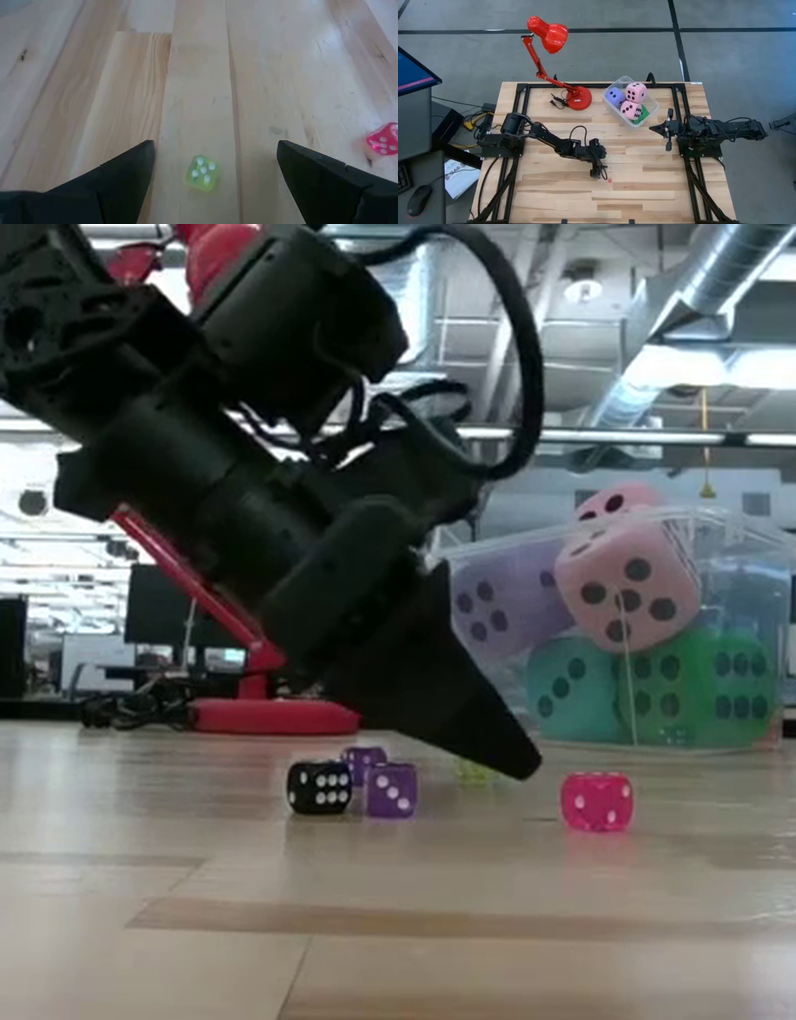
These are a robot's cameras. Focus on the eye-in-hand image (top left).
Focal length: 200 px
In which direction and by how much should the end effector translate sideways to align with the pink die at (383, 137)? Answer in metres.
right 0.092m
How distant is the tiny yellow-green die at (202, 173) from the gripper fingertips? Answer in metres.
0.017m
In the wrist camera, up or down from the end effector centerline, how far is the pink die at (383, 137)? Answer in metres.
up 0.005m
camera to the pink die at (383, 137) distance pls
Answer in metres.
0.111m
